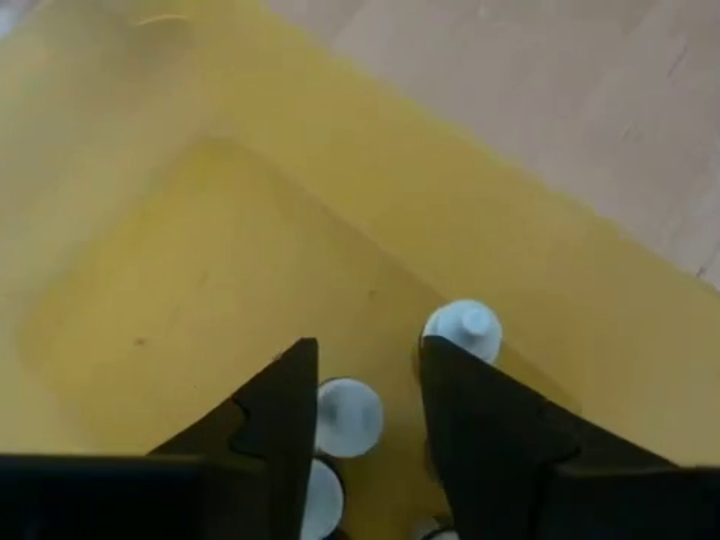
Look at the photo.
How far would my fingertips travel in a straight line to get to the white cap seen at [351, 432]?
1.7 cm
